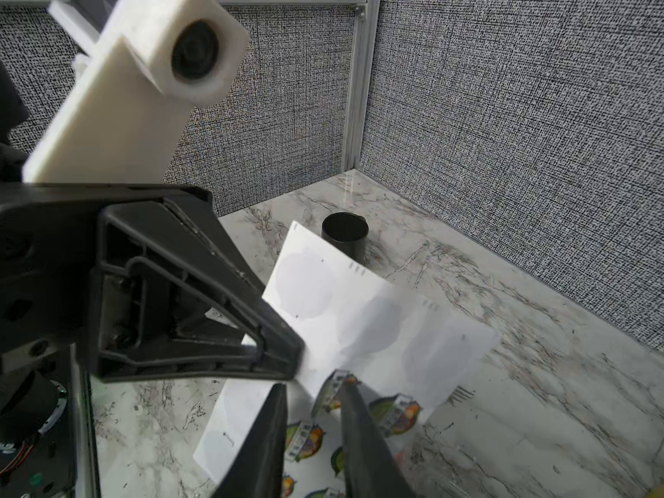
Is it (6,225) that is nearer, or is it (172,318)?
(6,225)

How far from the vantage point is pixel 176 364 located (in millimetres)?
101

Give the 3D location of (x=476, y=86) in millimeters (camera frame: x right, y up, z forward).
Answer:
(289, 305, 573)

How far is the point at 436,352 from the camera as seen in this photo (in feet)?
0.299

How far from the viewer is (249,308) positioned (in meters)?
0.092

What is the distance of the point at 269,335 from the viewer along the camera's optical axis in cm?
9.3

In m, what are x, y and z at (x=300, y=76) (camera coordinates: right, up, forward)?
(-0.080, 0.400, 0.679)

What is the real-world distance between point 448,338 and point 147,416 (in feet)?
1.351

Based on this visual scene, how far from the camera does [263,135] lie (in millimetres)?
701

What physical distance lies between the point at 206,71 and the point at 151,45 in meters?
0.020

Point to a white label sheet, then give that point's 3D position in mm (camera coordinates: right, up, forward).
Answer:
(357,314), at (8, -19, 90)

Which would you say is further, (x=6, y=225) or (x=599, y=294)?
(x=599, y=294)

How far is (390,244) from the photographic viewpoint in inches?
24.60

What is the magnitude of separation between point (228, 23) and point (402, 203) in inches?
27.87

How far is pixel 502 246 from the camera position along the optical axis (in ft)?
2.096

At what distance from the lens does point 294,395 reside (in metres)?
0.098

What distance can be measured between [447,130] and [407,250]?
0.275 meters

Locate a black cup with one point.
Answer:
[345, 236]

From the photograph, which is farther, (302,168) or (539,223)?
(302,168)
